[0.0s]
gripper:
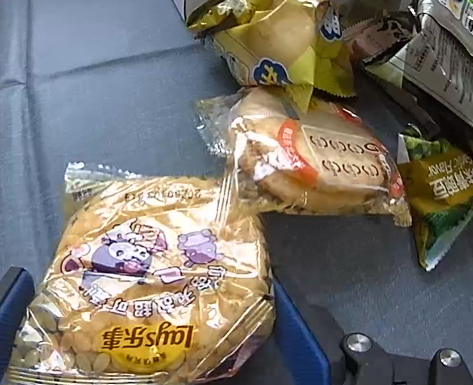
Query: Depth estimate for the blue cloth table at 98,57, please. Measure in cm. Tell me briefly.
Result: Maybe 19.1cm.
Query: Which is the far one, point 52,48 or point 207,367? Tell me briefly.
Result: Point 52,48 is further.
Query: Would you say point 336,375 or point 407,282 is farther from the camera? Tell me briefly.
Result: Point 407,282 is deeper.
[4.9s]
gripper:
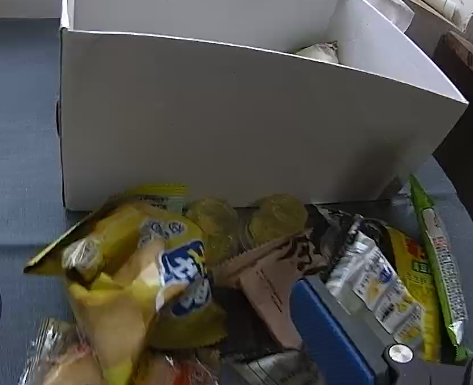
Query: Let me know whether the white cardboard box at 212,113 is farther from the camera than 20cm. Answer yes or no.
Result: No.
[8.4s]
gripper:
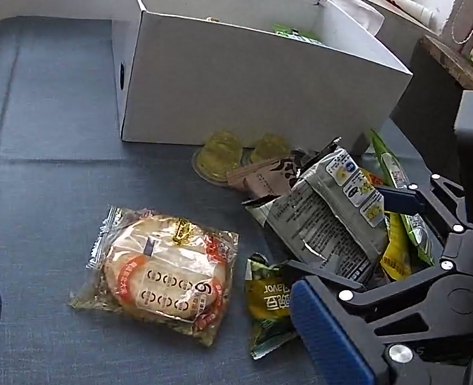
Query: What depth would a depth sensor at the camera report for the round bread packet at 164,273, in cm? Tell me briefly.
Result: The round bread packet at 164,273 sits about 20.5cm away.
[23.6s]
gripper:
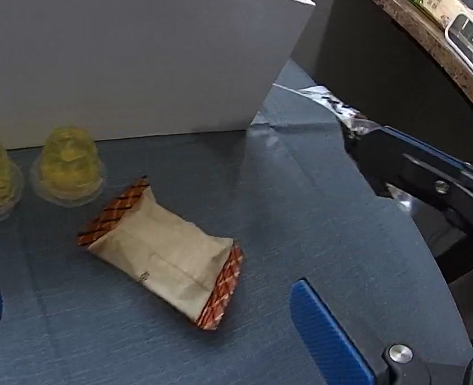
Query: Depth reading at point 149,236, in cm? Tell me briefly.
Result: 17.5cm, roughly.
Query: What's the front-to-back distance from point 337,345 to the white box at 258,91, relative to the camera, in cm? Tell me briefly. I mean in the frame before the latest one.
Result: About 20.0cm.
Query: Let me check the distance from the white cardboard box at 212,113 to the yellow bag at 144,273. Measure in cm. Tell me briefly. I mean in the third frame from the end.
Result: approx 8.1cm
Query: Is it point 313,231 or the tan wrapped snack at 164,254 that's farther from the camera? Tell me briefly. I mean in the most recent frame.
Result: Point 313,231 is further.
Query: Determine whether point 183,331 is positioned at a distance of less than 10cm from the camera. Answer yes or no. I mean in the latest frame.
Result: No.
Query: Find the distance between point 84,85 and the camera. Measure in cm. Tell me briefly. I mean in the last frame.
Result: Roughly 17.4cm.
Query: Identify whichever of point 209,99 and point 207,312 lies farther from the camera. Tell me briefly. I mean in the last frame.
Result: Point 209,99 is the farther one.
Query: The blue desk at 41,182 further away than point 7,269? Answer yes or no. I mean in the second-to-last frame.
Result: Yes.
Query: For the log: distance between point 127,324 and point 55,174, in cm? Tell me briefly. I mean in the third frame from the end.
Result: I get 13.6cm.
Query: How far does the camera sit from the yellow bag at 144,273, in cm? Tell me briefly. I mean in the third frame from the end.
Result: Roughly 12.5cm from the viewpoint.
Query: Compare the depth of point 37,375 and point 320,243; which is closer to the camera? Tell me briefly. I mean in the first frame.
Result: That would be point 37,375.
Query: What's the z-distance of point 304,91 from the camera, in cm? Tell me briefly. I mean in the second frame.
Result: Close to 16.9cm.
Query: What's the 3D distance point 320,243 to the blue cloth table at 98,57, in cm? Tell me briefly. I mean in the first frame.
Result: Around 16.5cm, point to point.
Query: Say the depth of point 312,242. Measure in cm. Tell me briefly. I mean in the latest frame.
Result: Estimated at 24.9cm.
